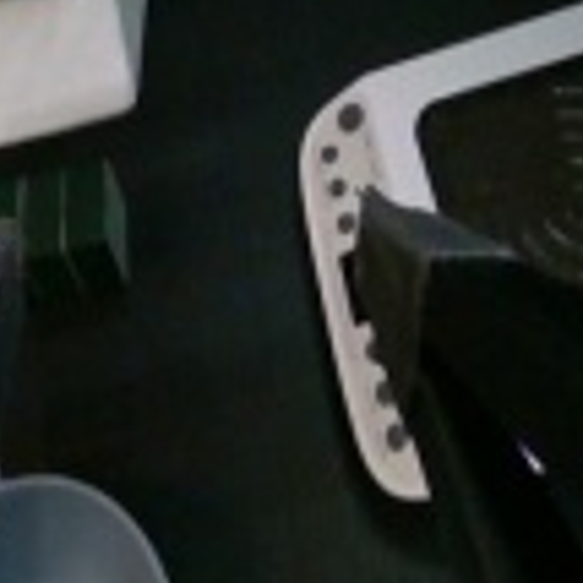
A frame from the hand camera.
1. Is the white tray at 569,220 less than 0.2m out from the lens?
nope
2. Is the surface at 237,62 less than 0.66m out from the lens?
yep
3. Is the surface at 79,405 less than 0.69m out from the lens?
yep
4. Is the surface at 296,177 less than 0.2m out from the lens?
nope
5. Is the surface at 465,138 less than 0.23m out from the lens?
nope
